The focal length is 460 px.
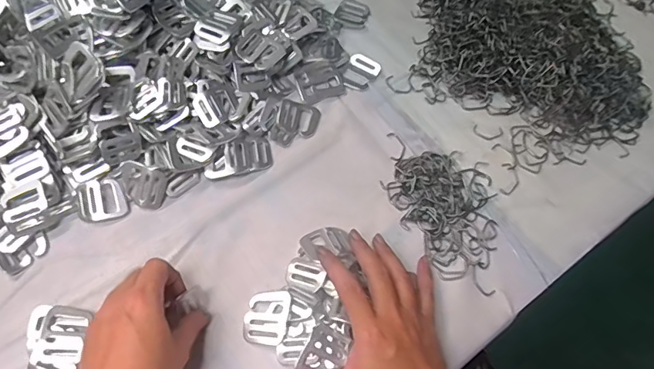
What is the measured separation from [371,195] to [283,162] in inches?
3.78

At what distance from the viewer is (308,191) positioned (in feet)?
1.531

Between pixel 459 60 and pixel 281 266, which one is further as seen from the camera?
pixel 459 60

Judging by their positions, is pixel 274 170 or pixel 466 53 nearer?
pixel 274 170

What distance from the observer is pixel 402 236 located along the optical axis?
453 millimetres

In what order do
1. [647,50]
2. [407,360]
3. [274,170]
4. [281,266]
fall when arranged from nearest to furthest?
[407,360] → [281,266] → [274,170] → [647,50]

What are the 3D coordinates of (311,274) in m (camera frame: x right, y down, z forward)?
(-0.014, 0.080, 0.415)

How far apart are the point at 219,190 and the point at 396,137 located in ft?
0.638

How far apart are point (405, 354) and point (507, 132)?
275 millimetres

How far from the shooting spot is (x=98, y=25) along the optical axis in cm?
44.8

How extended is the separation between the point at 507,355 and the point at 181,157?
1228 millimetres

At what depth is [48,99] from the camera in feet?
1.419

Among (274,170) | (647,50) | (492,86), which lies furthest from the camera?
(647,50)

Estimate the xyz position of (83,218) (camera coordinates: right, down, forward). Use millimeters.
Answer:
(-232, 32, 427)

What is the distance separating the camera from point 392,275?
396 mm

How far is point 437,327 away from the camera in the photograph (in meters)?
0.414

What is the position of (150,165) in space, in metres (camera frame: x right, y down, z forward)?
(-0.173, -0.019, 0.440)

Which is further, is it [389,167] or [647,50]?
[647,50]

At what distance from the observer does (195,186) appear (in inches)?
17.84

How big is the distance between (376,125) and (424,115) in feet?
0.182

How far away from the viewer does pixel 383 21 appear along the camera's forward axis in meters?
0.574

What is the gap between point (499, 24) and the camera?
0.532m

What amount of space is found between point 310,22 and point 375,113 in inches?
5.18
